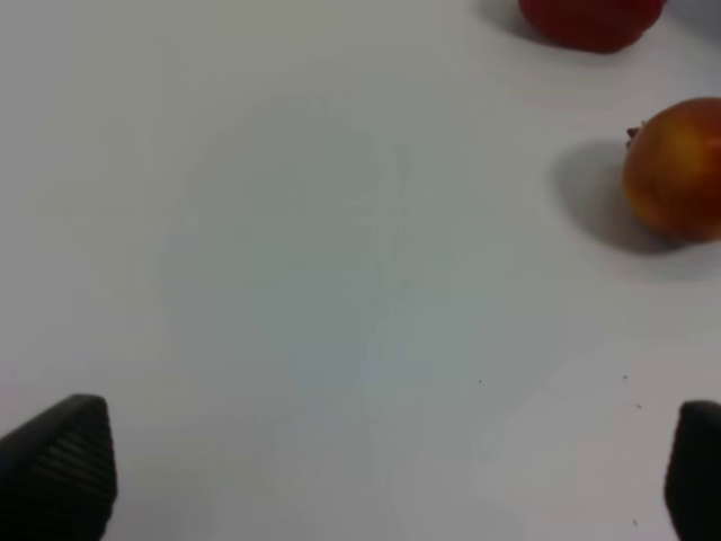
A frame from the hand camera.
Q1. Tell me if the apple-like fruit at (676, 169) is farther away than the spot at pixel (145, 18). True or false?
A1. False.

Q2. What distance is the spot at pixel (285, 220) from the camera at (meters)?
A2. 0.417

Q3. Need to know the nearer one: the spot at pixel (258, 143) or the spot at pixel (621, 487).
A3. spot at pixel (621, 487)

